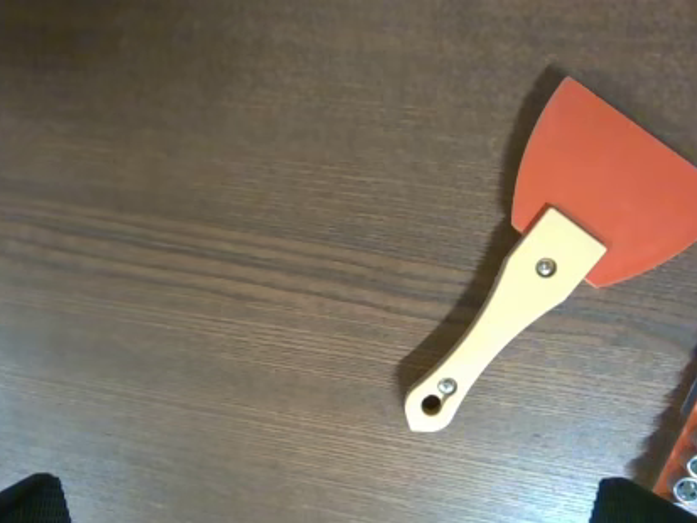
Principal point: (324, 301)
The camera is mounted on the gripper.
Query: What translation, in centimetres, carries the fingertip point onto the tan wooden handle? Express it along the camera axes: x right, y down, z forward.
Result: 11.3, -5.8, 17.0
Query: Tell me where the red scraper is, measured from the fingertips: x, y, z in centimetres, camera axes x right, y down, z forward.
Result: 14.0, -8.2, 16.6
